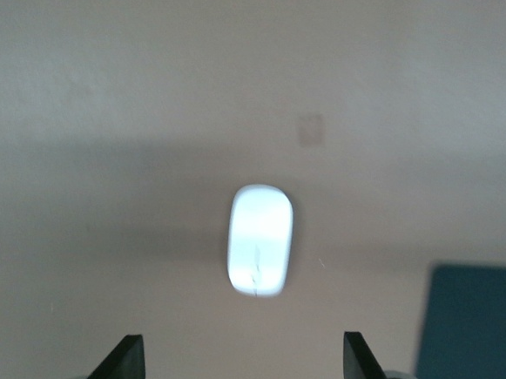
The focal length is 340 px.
[INFO] Vertical TCP aim correction toward the mouse at 259,240 (wrist cam): up
[INFO] lateral correction for the mouse at 259,240: 0.3 centimetres to the right
[INFO] the mouse at 259,240 camera range: 34.4 centimetres
